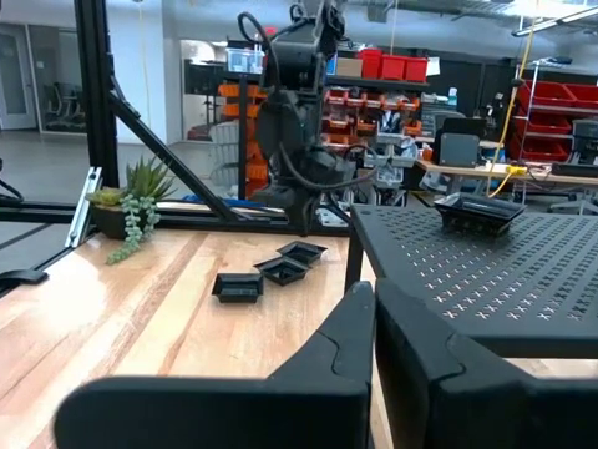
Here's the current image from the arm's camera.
Operator: what depth is the spot at pixel <26, 80> at
Report lengths in m. Tell me briefly.
Robot: Depth: 4.382 m.
Operator: Please identify which of the spot at pixel <292, 185> and the spot at pixel <501, 48> is nearest the camera. Answer in a sentence.
Robot: The nearer one is the spot at pixel <292, 185>.
Operator: How far from the camera would you say the spot at pixel <406, 246> is in m? Tell me briefly.
Robot: About 0.284 m.
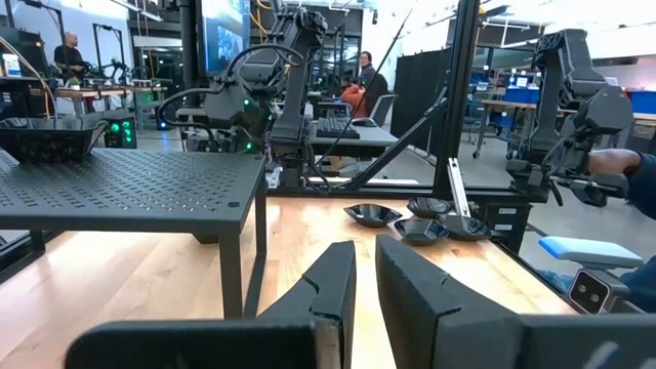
Operator: what depth is the spot at pixel <250, 338> at
Report lengths in m. Tell me briefly.
Robot: Depth: 0.035 m.
Operator: Please identify which of the spot at pixel <140, 26> and the spot at pixel <366, 319> is nearest the camera. Answer in a sentence.
Robot: The nearer one is the spot at pixel <366, 319>.
Operator: How far from the camera would you say the spot at pixel <257, 252> is in m? Tell me briefly.
Robot: About 0.456 m.
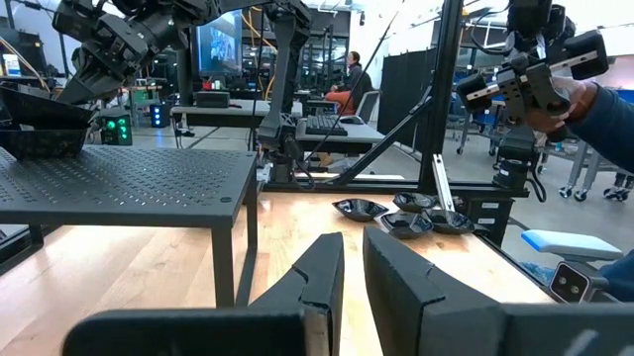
Operator: what depth is the spot at pixel <185, 87> at
Report lengths in m. Tell me briefly.
Robot: Depth: 1.148 m.
Operator: Please identify which of the spot at pixel <138, 211> and the spot at pixel <453, 224> is nearest the camera. Answer in a sentence.
Robot: The nearer one is the spot at pixel <138, 211>.
Operator: How far from the camera would you say the spot at pixel <589, 92> is in m? Tell me briefly.
Robot: About 0.393 m.
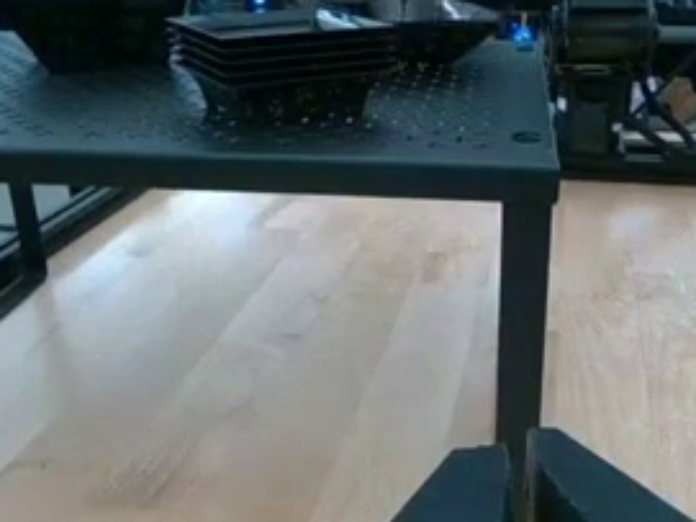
Operator: what depth is the spot at pixel <386, 291> at
Report lengths in m. Tell me briefly.
Robot: Depth: 0.541 m.
Operator: Please identify which of the spot at pixel <291, 461> and the spot at pixel <134, 186> is nearest the camera. Answer in a sentence.
Robot: The nearer one is the spot at pixel <134, 186>.
Operator: How far from the camera would you say the spot at pixel <116, 81> is in m? Tell me briefly.
Robot: About 0.361 m.
